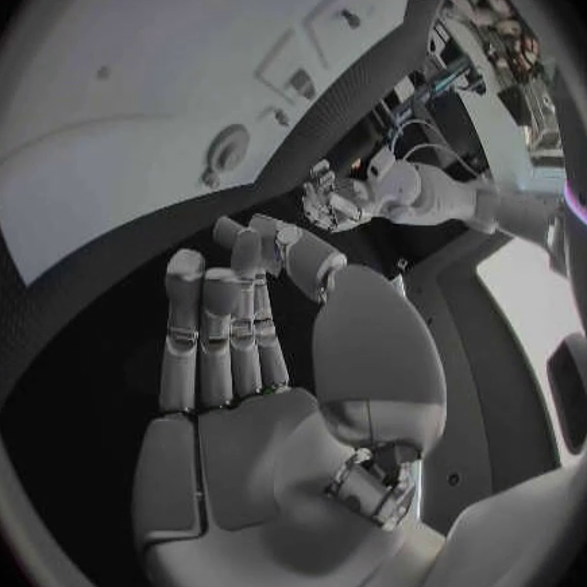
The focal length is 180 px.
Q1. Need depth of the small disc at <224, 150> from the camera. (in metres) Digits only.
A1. 0.18

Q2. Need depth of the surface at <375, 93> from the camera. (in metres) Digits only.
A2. 0.37

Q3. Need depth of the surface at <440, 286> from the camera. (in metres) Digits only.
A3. 1.92

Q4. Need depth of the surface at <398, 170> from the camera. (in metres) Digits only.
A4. 0.29

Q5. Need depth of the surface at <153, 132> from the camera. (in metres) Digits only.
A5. 0.10

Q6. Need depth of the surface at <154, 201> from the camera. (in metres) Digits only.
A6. 0.16

